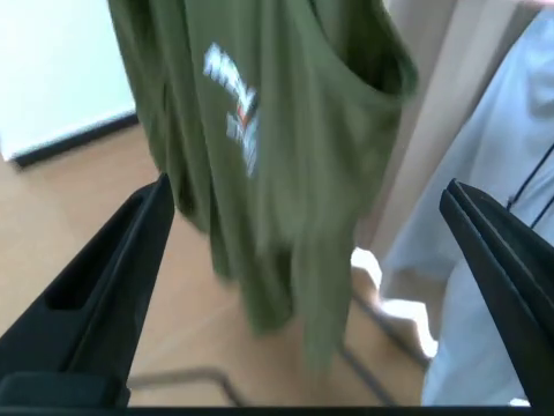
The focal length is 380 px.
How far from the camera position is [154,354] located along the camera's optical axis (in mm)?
1112

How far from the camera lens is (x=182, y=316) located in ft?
3.91

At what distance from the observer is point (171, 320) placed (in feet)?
3.88

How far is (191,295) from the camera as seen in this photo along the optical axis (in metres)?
1.24

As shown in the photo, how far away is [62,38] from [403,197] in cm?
150.0

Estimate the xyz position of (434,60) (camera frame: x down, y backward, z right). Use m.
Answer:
(-0.257, -0.644, 0.275)

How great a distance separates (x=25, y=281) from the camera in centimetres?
128.8

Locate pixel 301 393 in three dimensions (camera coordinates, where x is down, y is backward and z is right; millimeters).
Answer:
(516, -1031, 69)

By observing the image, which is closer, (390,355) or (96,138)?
(390,355)

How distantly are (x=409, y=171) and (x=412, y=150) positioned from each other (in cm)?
5.8

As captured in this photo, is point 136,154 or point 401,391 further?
point 136,154

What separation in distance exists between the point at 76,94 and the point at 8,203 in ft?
1.86

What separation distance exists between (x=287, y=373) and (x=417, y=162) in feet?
2.25

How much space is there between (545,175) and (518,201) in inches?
1.65

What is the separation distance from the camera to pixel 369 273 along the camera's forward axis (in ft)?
4.11

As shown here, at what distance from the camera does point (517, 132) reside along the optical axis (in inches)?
15.81

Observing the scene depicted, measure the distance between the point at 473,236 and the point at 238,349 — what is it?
1.08m

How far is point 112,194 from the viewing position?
1551 millimetres

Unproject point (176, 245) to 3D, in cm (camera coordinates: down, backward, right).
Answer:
(13.8, -136.7, -36.8)

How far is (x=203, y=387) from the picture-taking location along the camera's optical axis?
1046 millimetres
